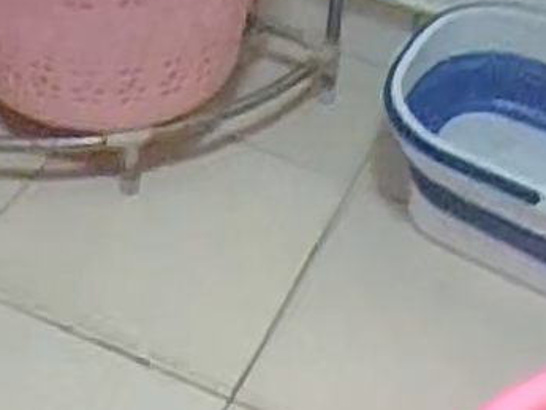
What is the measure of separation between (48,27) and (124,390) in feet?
1.099

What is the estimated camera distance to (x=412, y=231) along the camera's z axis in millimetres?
1047

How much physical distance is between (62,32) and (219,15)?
0.143 meters

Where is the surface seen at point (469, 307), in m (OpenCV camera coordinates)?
(0.189, 0.098, 1.014)

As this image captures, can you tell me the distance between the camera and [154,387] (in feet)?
3.094

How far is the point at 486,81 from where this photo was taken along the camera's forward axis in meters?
1.066

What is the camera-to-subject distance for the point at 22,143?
105.3 cm

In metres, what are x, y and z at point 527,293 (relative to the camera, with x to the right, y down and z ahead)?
(0.241, 0.083, 0.995)

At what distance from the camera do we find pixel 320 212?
1111 mm

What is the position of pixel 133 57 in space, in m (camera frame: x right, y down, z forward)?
(-0.128, -0.135, 0.951)

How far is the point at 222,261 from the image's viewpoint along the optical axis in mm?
1127

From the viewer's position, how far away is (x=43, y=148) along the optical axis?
3.470 feet

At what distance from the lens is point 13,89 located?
3.401 feet

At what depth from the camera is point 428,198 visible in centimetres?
101.1
